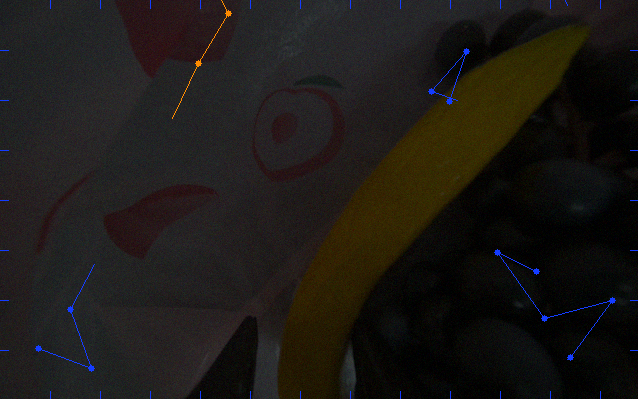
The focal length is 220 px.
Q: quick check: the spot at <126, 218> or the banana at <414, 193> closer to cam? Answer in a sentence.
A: Of the spot at <126, 218> and the banana at <414, 193>, the camera is closer to the banana at <414, 193>.
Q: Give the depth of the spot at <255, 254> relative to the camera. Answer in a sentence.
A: From where the picture was taken, the spot at <255, 254> is about 129 mm away.
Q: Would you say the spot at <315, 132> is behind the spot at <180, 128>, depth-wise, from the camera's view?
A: No.
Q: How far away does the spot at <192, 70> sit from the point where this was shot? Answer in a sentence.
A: From the lens, the spot at <192, 70> is about 144 mm away.
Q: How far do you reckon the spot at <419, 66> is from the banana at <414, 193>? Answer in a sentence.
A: Measured in 3D, the distance from the spot at <419, 66> to the banana at <414, 193> is 76 mm.
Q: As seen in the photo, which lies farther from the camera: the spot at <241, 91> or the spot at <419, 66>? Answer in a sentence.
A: Of the spot at <241, 91> and the spot at <419, 66>, the more distant from the viewpoint is the spot at <241, 91>.
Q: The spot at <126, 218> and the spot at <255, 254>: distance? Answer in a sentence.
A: Measured in 3D, the distance from the spot at <126, 218> to the spot at <255, 254> is 100 mm.
